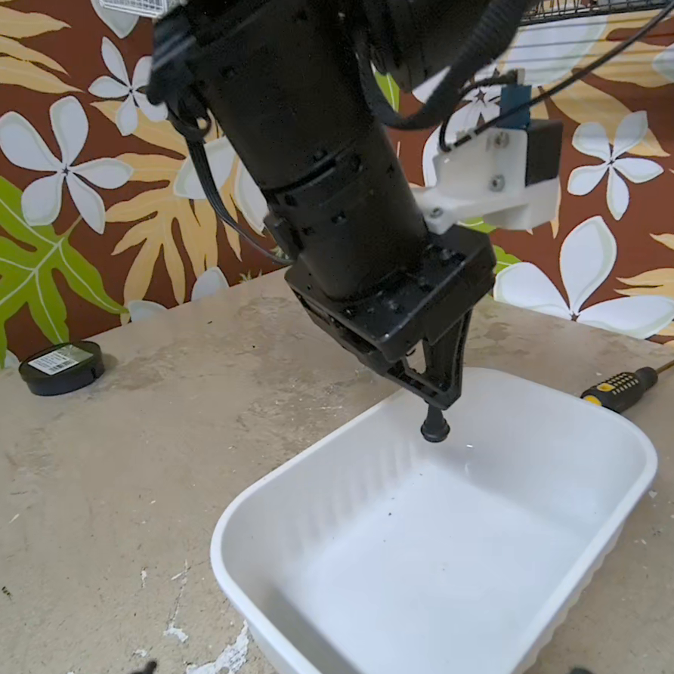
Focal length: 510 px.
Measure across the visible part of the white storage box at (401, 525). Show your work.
Physical span ≈ 16.5 cm
Edge pixels: (300, 454), (552, 631)
Span in pixels = √((552 − 300)² + (631 − 454)²) = 308 px
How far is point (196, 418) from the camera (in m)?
0.481
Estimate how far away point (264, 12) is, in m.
0.157
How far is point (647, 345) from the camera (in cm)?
53.9
